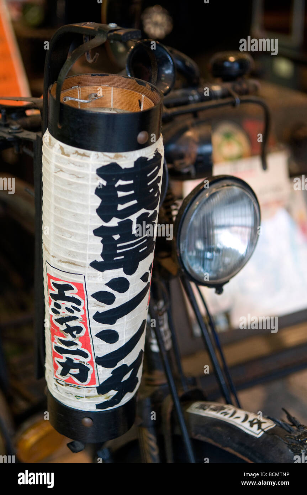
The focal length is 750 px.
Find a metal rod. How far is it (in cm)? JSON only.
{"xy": [173, 390], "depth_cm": 86.3}
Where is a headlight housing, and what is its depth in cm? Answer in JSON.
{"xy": [217, 229], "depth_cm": 81.5}
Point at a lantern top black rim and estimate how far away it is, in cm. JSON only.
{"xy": [106, 122], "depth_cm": 64.3}
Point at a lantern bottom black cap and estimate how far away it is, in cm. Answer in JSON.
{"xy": [98, 418], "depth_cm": 76.1}
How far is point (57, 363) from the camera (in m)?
0.750
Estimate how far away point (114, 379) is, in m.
0.747
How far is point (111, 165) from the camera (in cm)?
65.2
